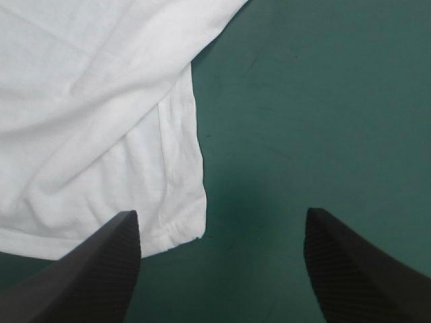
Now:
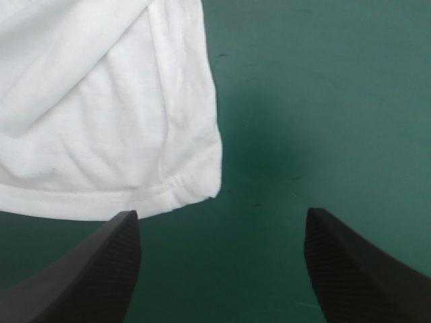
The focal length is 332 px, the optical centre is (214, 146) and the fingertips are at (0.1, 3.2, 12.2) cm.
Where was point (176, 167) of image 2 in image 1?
[172, 215]
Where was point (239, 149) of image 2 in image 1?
[219, 204]
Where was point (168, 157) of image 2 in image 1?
[166, 208]
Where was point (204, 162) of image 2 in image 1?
[193, 211]
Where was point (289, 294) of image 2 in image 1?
out of view
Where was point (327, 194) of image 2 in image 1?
[285, 239]
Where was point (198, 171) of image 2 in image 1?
[188, 218]
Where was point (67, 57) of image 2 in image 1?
[97, 135]
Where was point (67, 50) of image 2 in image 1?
[97, 130]
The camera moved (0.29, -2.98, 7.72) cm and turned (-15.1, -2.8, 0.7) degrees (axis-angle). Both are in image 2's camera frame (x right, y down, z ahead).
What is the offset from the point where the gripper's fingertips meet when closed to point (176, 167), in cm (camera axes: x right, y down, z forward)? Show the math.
In image 1: (172, 215)
Lens distortion: small
Corrected for the turn = (172, 215) rotated by (15.1, 2.8, -0.7) degrees = (189, 127)
Disparity in y = 127 - 167 = -40 px
Pixels from centre = 127 - 146 = -19 px
Depth = (focal length * move down - pixels from centre * move ahead) / disparity = (332 * (-2.98) - (-19) * 7.72) / (-40) = (-989.36 - (-146.68)) / (-40) = -842.68 / (-40) = 21.1 cm
Right of the camera = (x - centre x) * depth / focal length = (176 - 214) * 21.1 / 332 = -2.4 cm
Down from the camera = (y - centre y) * depth / focal length = (167 - 146) * 21.1 / 332 = 1.3 cm
From the fingertips = (right, down, depth) - fingertips = (-2.4, 1.3, 21.1) - (0.1, 3.2, 12.2) = (-2.5, -1.9, 8.9) cm
Between the fingers? no
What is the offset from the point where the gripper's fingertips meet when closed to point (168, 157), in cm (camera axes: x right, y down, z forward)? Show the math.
In image 1: (166, 208)
Lens distortion: small
Corrected for the turn = (166, 208) rotated by (15.1, 2.8, -0.7) degrees = (183, 120)
Disparity in y = 120 - 157 = -37 px
Pixels from centre = 120 - 146 = -26 px
Depth = (focal length * move down - pixels from centre * move ahead) / disparity = (332 * (-2.98) - (-26) * 7.72) / (-37) = (-989.36 - (-200.72)) / (-37) = -788.64 / (-37) = 21.3 cm
Right of the camera = (x - centre x) * depth / focal length = (168 - 214) * 21.3 / 332 = -3.0 cm
Down from the camera = (y - centre y) * depth / focal length = (157 - 146) * 21.3 / 332 = 0.7 cm
From the fingertips = (right, down, depth) - fingertips = (-3.0, 0.7, 21.3) - (0.1, 3.2, 12.2) = (-3.1, -2.5, 9.1) cm
Between the fingers? no
